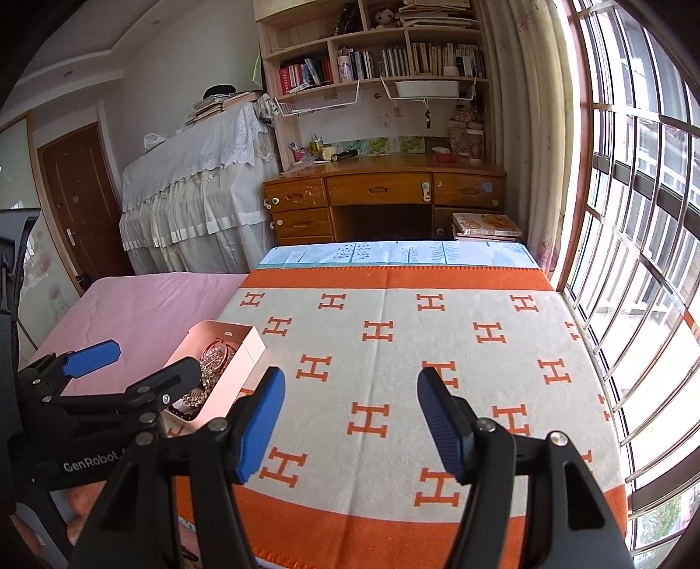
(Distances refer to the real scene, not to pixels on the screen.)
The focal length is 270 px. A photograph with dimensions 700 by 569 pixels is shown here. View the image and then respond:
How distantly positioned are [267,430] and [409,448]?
220mm

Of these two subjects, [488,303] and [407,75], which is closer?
[488,303]

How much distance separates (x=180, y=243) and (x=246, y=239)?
1.728 ft

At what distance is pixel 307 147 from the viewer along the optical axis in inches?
59.38

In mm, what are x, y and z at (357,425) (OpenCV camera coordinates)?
(8, 145, 291)

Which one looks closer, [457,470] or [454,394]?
[457,470]

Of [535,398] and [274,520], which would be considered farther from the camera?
[535,398]

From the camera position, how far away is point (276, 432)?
29.4cm

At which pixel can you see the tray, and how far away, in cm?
[245, 355], 36.3 cm

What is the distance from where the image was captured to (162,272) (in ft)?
5.490

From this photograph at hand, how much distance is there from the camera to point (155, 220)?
1423 millimetres

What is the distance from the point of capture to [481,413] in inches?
10.66

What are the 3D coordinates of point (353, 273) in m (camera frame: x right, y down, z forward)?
(0.006, -0.057, 0.545)

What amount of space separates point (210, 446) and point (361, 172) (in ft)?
4.019

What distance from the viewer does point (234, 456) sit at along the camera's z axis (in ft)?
0.216

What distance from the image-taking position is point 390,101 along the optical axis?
1.259 metres

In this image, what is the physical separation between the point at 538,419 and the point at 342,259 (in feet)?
1.627

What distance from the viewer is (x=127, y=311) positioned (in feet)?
2.731
